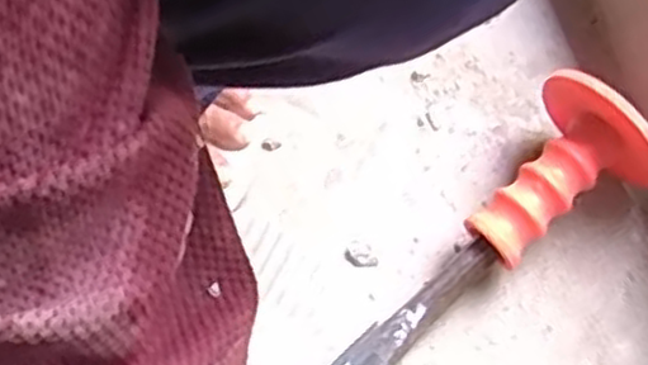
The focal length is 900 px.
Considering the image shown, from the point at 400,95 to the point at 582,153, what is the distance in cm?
11.8

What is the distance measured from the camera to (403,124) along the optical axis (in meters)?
0.51

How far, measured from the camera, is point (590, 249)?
468 mm

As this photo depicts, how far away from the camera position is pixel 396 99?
51.9cm

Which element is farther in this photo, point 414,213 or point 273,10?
point 414,213

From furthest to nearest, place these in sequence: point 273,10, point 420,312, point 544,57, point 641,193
point 544,57 → point 641,193 → point 420,312 → point 273,10

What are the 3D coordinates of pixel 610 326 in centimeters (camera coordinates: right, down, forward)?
(14.6, 7.3, 44.6)

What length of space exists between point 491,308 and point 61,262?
0.33 metres

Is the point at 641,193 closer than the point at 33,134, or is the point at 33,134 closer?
the point at 33,134

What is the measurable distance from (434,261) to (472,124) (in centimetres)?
8.7

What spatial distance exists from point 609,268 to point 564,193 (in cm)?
5.4

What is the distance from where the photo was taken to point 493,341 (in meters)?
0.45

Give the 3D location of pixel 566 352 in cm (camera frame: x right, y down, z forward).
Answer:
(12.2, 8.6, 44.3)

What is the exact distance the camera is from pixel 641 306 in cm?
45.2

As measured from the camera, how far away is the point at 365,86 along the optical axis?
523 millimetres

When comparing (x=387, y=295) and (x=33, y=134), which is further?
(x=387, y=295)

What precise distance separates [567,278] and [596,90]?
0.327ft

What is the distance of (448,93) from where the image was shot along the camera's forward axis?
517 mm

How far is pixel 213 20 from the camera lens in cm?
18.7

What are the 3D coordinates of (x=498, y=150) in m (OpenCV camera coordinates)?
(0.098, -0.018, 0.501)

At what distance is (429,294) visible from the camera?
1.427 feet

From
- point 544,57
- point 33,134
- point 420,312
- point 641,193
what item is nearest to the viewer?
point 33,134
